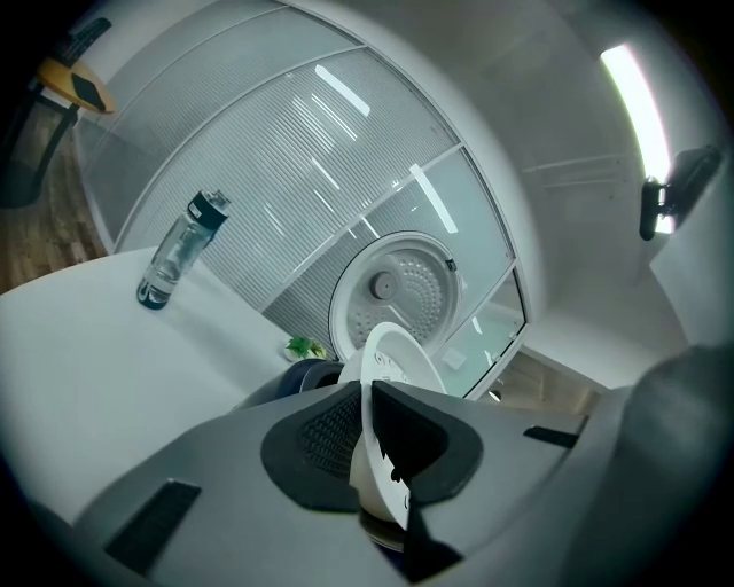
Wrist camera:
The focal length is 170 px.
how far the spot at column 513, row 287 from the spot at column 267, row 156
Measure in cm. Leave out the unit.
Answer: 231.0
From the camera's point of view, which is nearer: the spot at column 338, row 169 or the spot at column 501, row 389?
Answer: spot at column 338, row 169
Please tell me the depth of the spot at column 513, row 287 as seen from the camera. Measure in cm. Leave out the unit.
Answer: 150.7
Assess if the spot at column 440, row 141 is at a larger distance from the camera than the spot at column 234, row 167.
Answer: Yes.
Determine whether the spot at column 406, row 241 is positioned at a distance of less than 62 centimetres from the camera.
Answer: Yes.
I want to know how far the spot at column 267, row 156 is from the camera. Measure in cm. Leave out the unit.
Answer: 69.6
Taking depth into account, what's the distance between the spot at column 406, row 241 and the spot at column 440, row 141? Measure in cm. Leave out the unit.
Answer: 128.5
